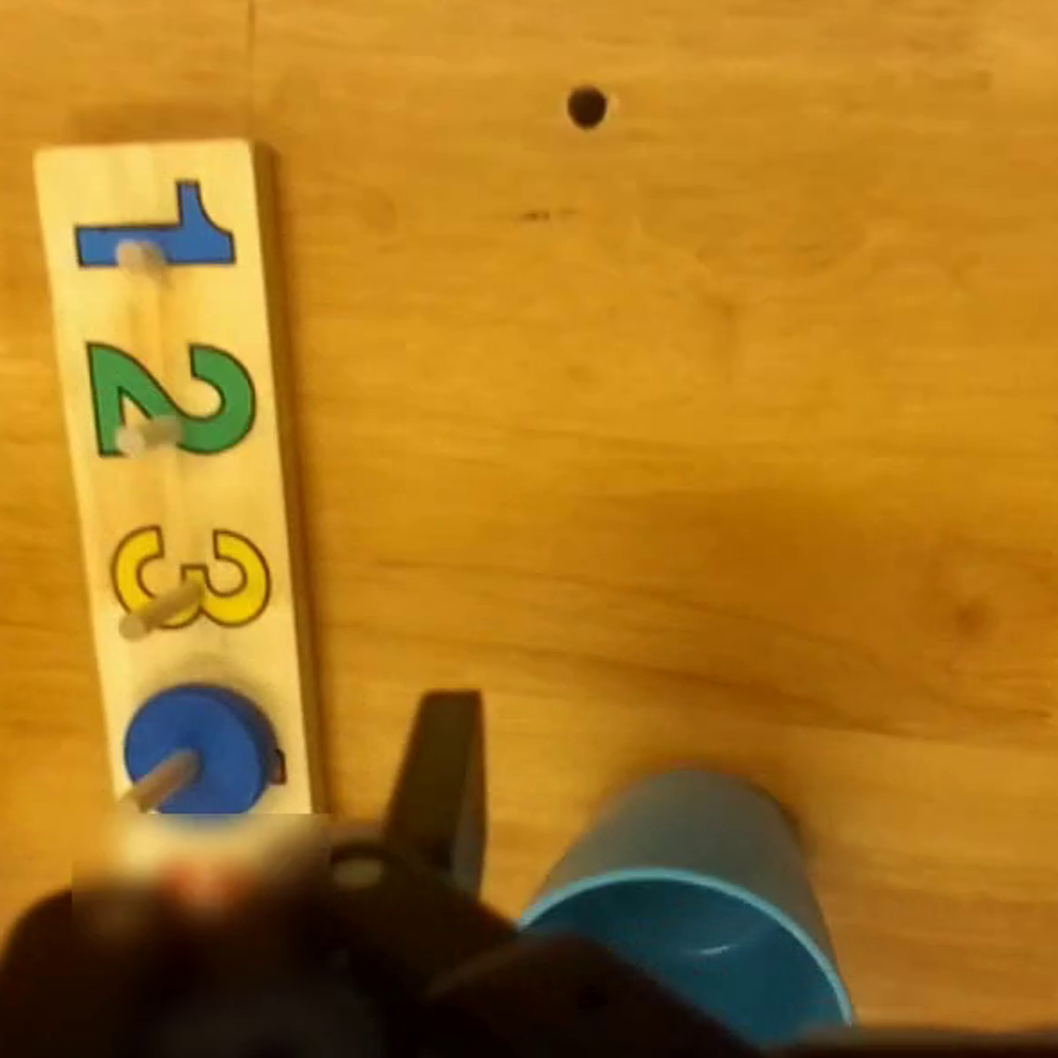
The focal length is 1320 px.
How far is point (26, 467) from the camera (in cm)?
34.6
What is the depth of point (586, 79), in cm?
30.5
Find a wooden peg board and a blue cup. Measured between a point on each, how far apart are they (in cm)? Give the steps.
Wooden peg board: pixel (176, 478), depth ≈ 32.9 cm
Blue cup: pixel (696, 875), depth ≈ 26.3 cm
Difference in the image plane ≈ 15.1 cm
Depth difference = 32.9 - 26.3 = 6.6 cm
Total distance = √(difference in the image plane² + depth difference²) = √(15.1² + 6.6²) = 16.5 cm
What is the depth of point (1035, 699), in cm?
32.8
